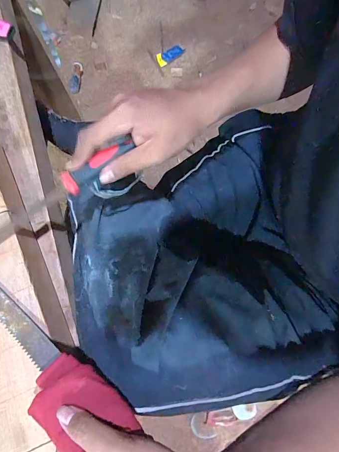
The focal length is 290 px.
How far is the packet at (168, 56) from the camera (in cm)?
125.9
